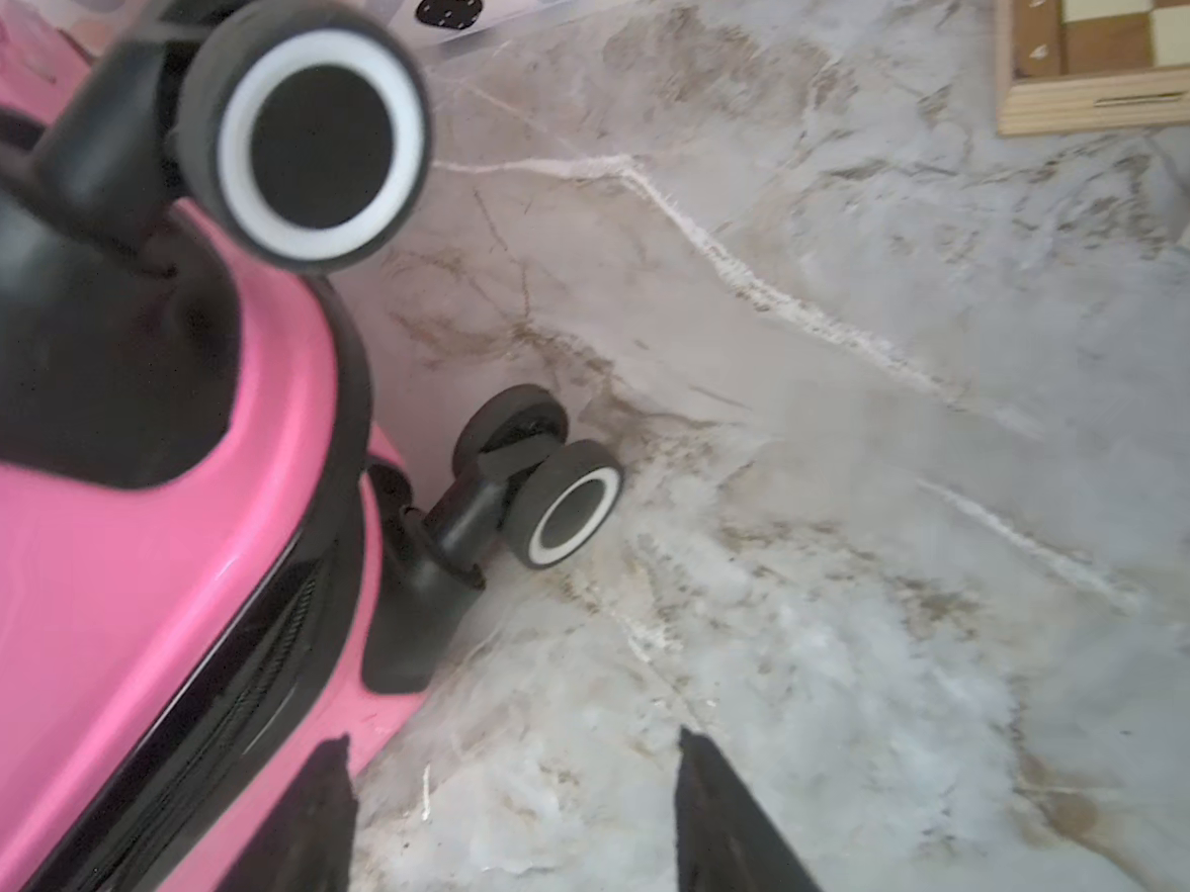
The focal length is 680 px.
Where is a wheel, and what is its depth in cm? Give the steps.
Pixel: (570, 494)
Edges: (513, 552), (611, 454)
Size in the image = sqrt((611 - 513)^2 + (552 - 454)^2) = 139 px
Actual size ≈ 5.1 cm
Distance = focal length * actual size / size in the image = 680 * 5.1 / 139 = 24.9 cm
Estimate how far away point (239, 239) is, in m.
0.135
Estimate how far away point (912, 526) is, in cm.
24.4
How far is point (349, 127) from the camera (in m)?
0.137
